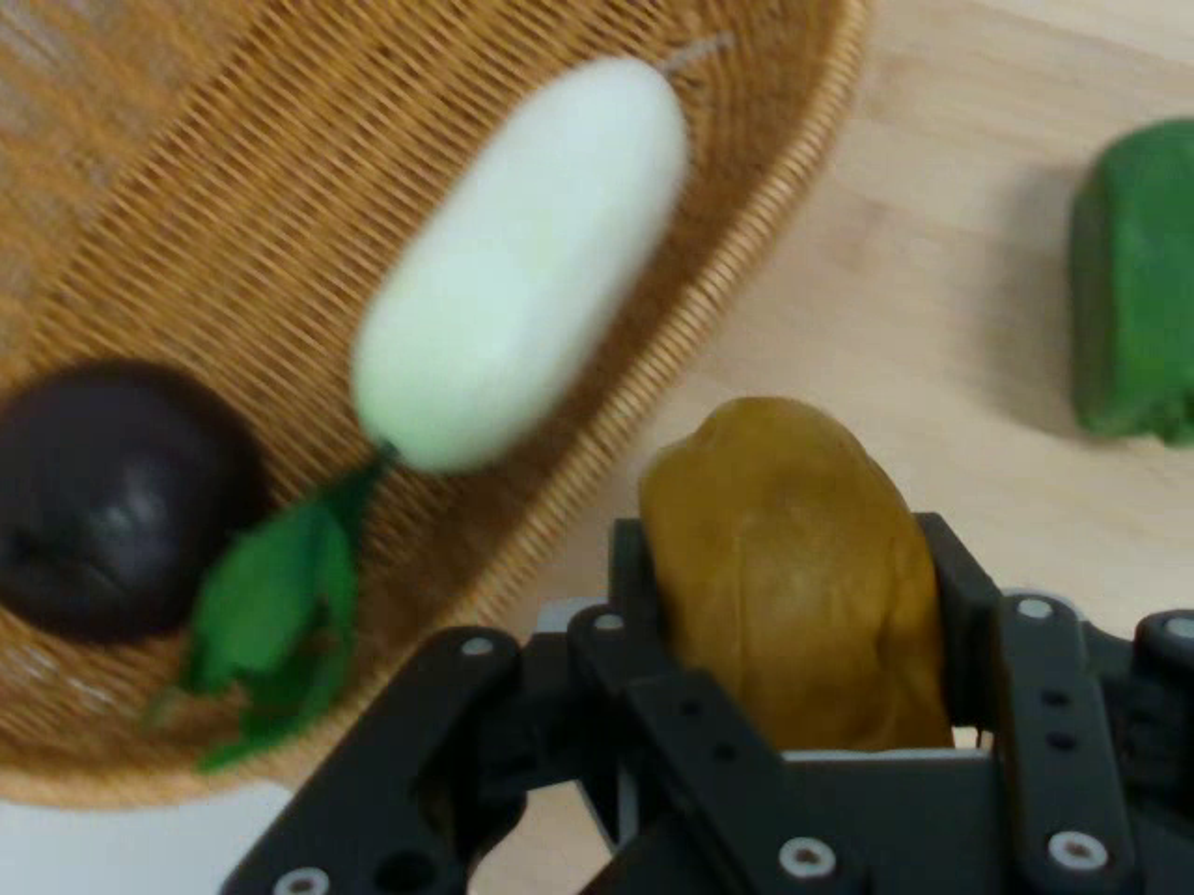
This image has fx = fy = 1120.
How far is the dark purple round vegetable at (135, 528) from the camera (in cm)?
30.0
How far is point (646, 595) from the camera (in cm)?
15.5
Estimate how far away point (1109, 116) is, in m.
0.341
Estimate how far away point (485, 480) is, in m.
0.337
